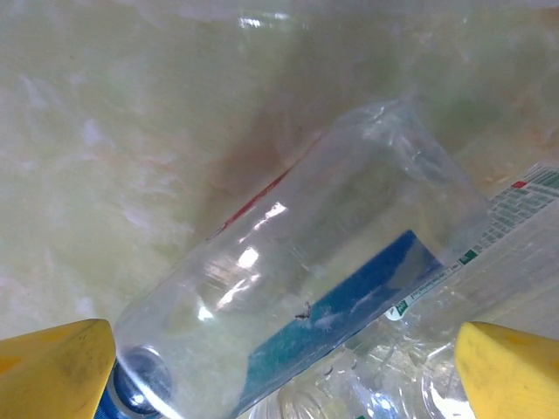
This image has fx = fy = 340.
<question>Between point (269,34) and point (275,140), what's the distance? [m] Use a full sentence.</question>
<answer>Going straight from point (269,34) to point (275,140) covers 0.040 m.</answer>
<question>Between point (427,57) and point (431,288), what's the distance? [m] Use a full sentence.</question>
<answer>Going straight from point (427,57) to point (431,288) covers 0.095 m.</answer>
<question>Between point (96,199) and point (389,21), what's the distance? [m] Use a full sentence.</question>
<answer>Going straight from point (96,199) to point (389,21) covers 0.141 m.</answer>
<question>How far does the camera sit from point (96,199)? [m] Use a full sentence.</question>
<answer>Point (96,199) is at a depth of 0.152 m.</answer>
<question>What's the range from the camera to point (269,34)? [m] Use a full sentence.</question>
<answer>Point (269,34) appears at a camera distance of 0.130 m.</answer>
